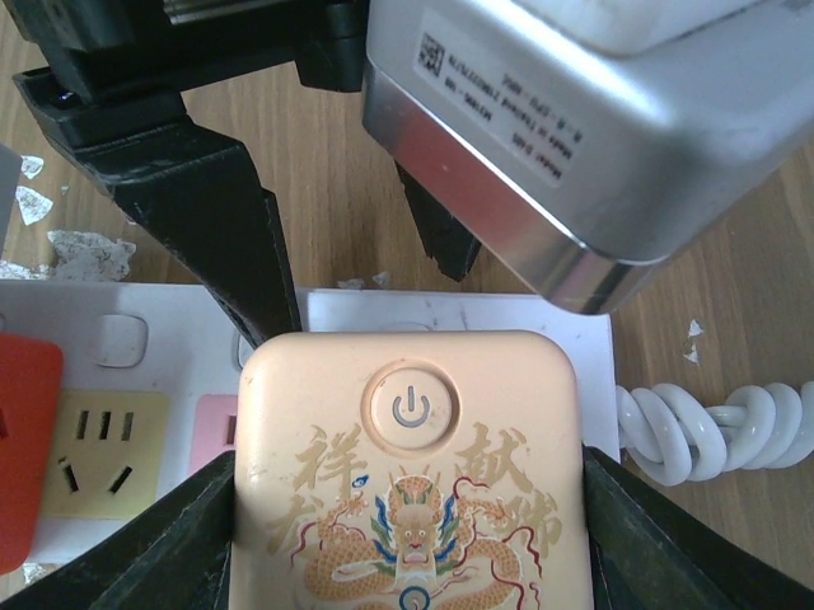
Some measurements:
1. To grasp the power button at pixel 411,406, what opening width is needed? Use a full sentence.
The width across the power button at pixel 411,406 works out to 1.3 cm.
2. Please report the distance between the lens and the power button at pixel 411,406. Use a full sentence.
Measured from the camera, the power button at pixel 411,406 is 7.8 cm away.
